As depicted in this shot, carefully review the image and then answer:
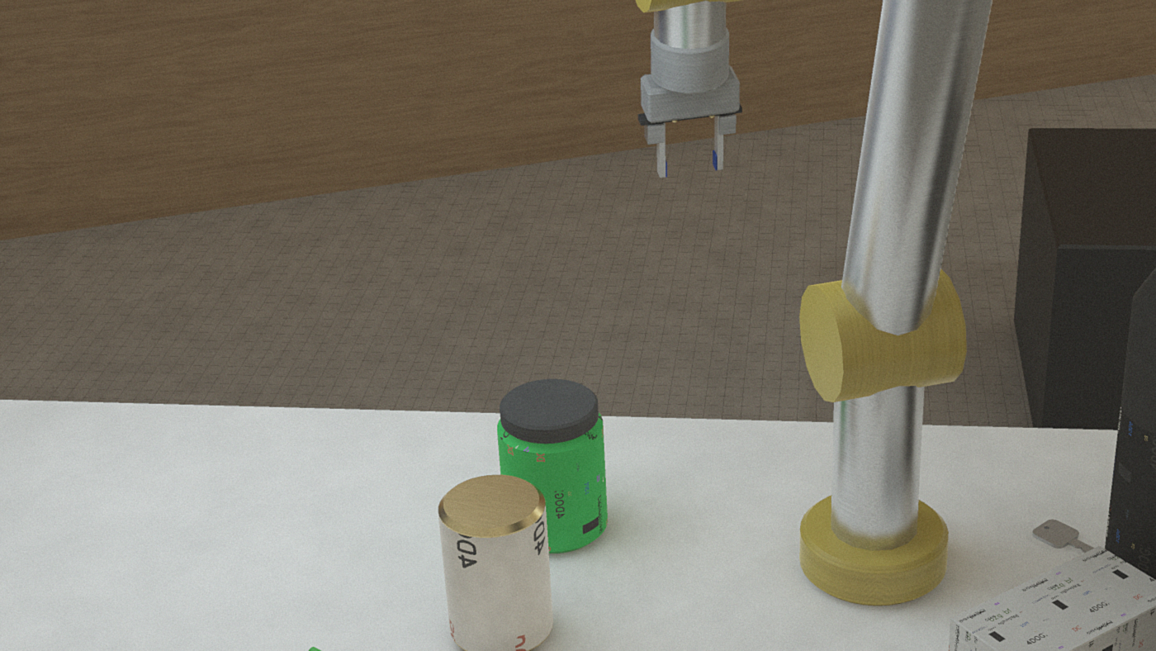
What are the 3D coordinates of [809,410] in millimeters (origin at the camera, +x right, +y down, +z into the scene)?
(351, 128, 2688)

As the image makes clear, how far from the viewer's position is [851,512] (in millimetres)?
1266

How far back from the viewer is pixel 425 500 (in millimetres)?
1421

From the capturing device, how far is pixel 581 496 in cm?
132.5

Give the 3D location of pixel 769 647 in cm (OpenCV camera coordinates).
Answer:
(13.3, 22.4, 123.7)

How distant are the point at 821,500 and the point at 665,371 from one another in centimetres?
148.3

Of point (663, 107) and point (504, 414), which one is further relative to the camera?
point (663, 107)

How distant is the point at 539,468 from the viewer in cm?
130.6

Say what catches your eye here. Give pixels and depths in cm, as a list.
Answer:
- can (496, 563): 119.7 cm
- key (1059, 535): 133.3 cm

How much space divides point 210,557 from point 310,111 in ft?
7.053

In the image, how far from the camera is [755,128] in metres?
3.680

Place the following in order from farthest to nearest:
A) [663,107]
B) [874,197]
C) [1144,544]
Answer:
[663,107], [1144,544], [874,197]

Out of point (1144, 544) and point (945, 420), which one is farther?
point (945, 420)

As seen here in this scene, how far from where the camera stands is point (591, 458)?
131.8 centimetres

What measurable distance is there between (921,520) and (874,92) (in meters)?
0.366

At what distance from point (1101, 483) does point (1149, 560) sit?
191 mm

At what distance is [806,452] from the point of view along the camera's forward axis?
57.39 inches

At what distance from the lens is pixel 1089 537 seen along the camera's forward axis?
1334mm
